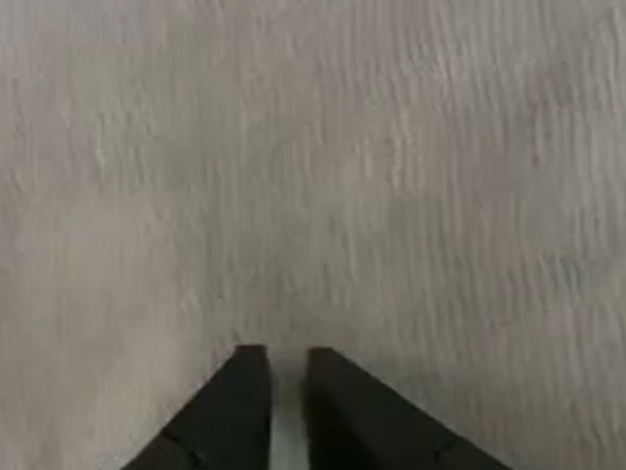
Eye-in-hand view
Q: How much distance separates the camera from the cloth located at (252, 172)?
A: about 0.121 m
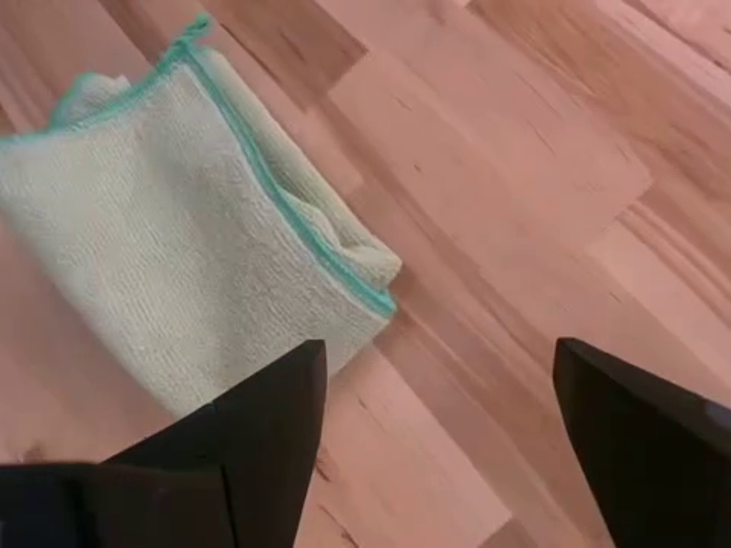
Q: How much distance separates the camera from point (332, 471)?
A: about 0.207 m
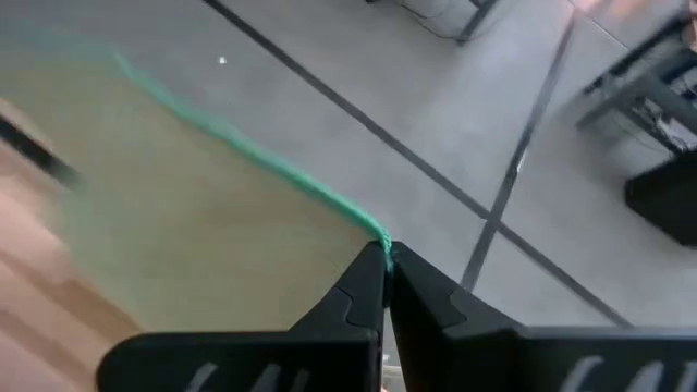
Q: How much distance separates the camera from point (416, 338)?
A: about 0.072 m
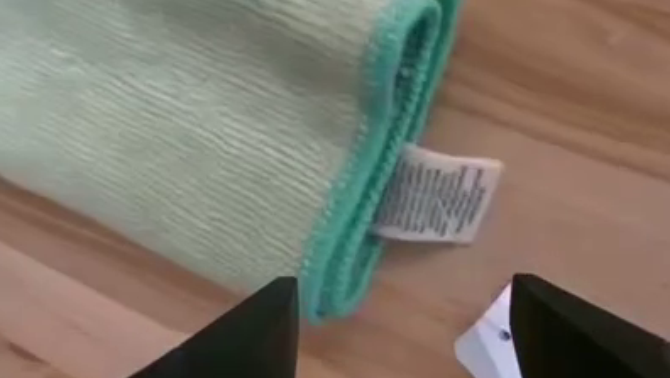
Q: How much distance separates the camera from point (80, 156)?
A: about 0.152 m
